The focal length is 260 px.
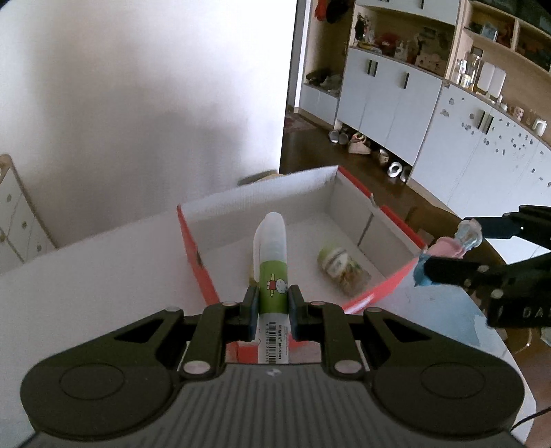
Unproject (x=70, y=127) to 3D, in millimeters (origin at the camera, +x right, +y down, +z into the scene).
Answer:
(-738, -370, 668)

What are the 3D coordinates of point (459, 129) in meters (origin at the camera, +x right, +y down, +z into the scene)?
(1.279, -0.677, 1.321)

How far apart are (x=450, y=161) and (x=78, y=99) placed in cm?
213.7

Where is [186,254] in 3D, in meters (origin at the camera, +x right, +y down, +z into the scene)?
(-0.135, 0.040, 0.390)

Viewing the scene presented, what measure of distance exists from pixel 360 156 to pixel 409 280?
2.051 m

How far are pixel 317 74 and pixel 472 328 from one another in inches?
111.25

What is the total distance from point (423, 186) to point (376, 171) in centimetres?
43.4

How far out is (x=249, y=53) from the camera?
871 mm

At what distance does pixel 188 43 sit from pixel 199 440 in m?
1.034

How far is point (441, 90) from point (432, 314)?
5.701 ft

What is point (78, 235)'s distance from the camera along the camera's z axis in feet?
3.134

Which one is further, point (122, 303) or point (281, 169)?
point (281, 169)

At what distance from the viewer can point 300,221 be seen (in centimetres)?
46.0

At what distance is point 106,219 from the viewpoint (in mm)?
1009

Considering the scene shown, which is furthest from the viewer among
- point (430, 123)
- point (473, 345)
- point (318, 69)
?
point (318, 69)

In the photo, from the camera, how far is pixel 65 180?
2.548 ft

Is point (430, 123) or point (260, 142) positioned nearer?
point (260, 142)

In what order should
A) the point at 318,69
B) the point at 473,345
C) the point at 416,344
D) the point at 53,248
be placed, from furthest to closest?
the point at 318,69 > the point at 53,248 > the point at 473,345 > the point at 416,344

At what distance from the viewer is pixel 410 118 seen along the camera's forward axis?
1.642 metres

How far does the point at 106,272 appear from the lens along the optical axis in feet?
1.146

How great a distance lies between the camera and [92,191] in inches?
34.80

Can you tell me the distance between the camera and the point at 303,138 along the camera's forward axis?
2.341 m

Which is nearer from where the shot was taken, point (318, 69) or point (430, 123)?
point (430, 123)
